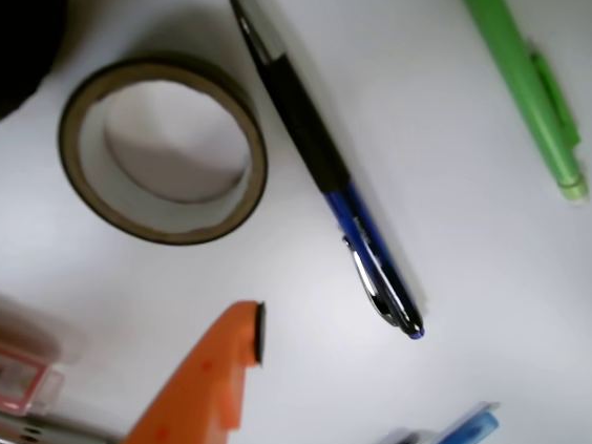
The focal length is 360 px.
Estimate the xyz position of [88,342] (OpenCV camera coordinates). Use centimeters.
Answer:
(-7.7, 4.5, 13.5)

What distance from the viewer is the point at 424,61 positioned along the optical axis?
0.326 feet

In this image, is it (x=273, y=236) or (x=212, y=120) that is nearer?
(x=212, y=120)

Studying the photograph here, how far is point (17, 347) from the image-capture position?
13.2 cm

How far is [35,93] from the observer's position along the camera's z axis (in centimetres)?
9.1

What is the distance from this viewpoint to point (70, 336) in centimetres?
13.2

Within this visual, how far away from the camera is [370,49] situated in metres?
0.096

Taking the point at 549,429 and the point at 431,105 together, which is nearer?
the point at 431,105

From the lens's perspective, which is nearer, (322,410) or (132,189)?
(132,189)

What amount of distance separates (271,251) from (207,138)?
4.4 cm

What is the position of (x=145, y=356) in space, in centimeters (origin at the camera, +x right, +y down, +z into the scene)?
(-5.9, 5.3, 14.2)

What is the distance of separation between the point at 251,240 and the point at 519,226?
3.85 inches

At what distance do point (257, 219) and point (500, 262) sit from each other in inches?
3.79

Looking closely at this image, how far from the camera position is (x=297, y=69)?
97 mm

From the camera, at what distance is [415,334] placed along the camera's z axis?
0.141 metres

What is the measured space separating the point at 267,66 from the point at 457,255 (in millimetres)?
97

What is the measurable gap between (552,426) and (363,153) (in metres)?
0.217

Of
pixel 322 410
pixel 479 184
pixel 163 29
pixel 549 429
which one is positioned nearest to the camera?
pixel 163 29

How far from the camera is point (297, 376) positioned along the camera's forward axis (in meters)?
0.158

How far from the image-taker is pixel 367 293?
0.438ft

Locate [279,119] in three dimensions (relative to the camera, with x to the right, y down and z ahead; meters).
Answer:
(-0.005, -0.029, 0.102)

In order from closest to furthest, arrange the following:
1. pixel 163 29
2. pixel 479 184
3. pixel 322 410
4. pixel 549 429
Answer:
pixel 163 29 < pixel 479 184 < pixel 322 410 < pixel 549 429

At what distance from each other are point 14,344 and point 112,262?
5.4 cm
